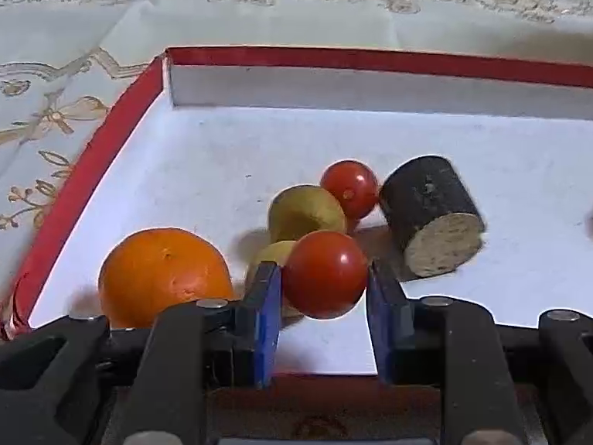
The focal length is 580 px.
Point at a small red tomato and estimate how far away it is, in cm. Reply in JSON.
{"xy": [326, 265], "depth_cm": 14.7}
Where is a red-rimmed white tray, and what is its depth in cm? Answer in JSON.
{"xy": [214, 129], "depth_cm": 29.9}
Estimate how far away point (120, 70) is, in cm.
34.9
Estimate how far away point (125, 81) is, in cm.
33.9
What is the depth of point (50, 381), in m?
0.07
